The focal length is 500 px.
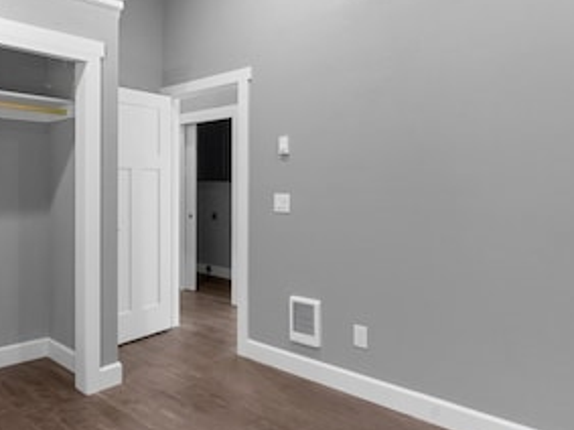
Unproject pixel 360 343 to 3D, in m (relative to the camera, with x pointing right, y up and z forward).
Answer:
(0.39, -0.79, 3.21)

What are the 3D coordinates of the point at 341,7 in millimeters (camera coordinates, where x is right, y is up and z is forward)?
(290, 1301, 3233)

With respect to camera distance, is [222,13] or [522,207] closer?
[522,207]

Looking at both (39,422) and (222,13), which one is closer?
(39,422)

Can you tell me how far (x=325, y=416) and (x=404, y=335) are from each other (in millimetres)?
644

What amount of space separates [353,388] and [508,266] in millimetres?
1154

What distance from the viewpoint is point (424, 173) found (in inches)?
117

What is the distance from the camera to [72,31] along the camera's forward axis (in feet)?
8.81

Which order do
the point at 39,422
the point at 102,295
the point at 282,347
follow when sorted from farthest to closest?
the point at 282,347 > the point at 102,295 > the point at 39,422

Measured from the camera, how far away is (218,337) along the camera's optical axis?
421 centimetres

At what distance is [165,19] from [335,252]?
2.59m

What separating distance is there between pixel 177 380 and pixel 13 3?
2484mm

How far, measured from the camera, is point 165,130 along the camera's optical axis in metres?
4.09

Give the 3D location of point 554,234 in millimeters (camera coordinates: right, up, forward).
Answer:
(1174, -87, 2625)

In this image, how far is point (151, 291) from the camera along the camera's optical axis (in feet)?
13.4

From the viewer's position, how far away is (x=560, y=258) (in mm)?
2617

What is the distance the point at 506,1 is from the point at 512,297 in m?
1.45

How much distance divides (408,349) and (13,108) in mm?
2859

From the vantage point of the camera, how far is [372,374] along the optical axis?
317 cm

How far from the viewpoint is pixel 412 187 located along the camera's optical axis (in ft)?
9.87

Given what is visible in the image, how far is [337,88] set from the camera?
327cm

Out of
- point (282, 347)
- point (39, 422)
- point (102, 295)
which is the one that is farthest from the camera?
point (282, 347)

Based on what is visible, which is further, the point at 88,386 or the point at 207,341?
the point at 207,341
